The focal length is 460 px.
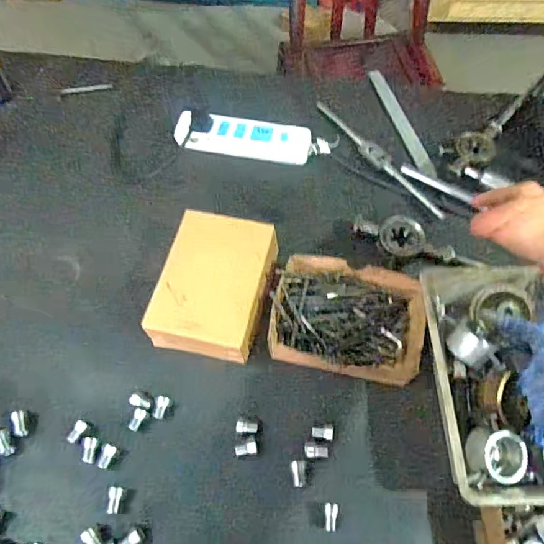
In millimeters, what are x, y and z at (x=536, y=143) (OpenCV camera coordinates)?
(432, -211, 746)

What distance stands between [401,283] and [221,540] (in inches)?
13.56

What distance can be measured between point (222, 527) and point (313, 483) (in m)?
0.100

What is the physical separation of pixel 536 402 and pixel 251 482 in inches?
11.77

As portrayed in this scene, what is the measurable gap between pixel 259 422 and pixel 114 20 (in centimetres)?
183.0

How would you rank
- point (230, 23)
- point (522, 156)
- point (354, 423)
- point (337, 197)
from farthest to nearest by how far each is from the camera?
point (230, 23)
point (522, 156)
point (337, 197)
point (354, 423)

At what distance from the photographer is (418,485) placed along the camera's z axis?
480 millimetres

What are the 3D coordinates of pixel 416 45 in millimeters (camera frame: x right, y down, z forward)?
(403, -633, 1271)

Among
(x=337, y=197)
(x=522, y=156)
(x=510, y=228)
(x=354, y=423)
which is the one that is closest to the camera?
(x=510, y=228)

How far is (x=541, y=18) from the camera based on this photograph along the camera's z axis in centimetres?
163.7

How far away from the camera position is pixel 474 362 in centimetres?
49.6

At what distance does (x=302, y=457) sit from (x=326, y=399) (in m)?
0.067

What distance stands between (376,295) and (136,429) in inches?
12.44

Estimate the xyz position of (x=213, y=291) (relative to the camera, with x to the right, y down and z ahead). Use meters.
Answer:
(-0.067, 0.023, 0.530)

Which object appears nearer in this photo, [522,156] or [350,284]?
[350,284]

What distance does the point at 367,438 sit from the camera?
19.56 inches

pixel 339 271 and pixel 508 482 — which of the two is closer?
pixel 508 482

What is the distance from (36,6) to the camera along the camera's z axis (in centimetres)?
168.9

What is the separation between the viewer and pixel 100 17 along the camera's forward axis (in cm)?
177.7

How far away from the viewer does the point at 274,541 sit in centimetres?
44.4

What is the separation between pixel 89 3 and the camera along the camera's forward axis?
178.2 cm

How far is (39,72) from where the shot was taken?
80.5cm
